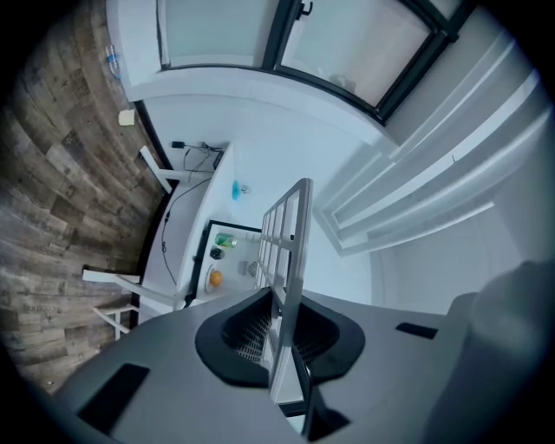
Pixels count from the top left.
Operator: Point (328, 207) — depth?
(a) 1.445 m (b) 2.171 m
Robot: a
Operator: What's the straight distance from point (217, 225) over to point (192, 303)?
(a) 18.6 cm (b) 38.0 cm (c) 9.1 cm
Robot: b
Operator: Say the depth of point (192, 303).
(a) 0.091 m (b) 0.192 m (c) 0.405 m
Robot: c
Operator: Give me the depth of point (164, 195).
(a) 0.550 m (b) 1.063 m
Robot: b
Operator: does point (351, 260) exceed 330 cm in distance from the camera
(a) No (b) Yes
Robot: a
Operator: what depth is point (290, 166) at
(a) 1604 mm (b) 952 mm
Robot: b
